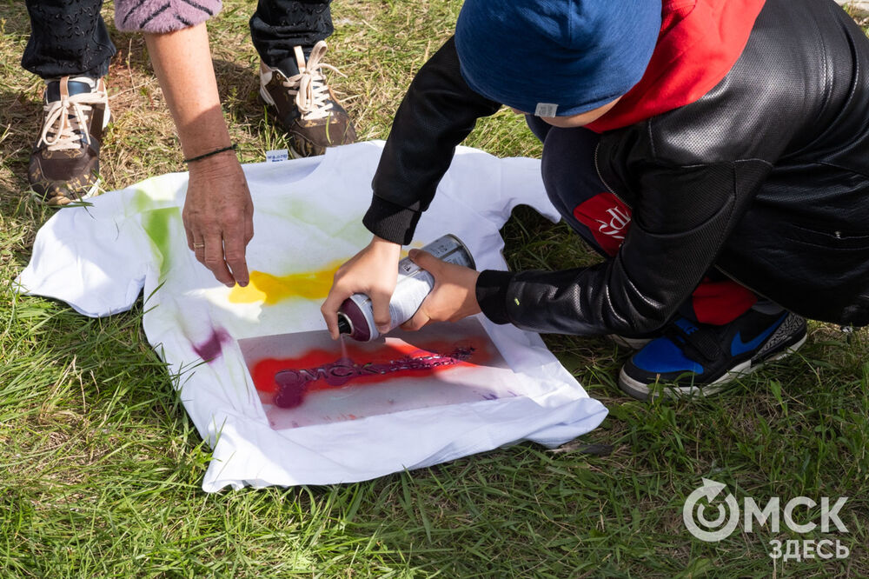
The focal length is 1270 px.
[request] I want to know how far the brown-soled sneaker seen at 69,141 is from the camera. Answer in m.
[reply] 1.639m
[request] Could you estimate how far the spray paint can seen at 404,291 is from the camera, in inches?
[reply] 56.1in
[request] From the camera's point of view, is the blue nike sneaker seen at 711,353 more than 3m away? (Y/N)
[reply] N
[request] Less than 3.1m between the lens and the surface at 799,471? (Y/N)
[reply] Y
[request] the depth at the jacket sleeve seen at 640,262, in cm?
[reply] 130.6cm
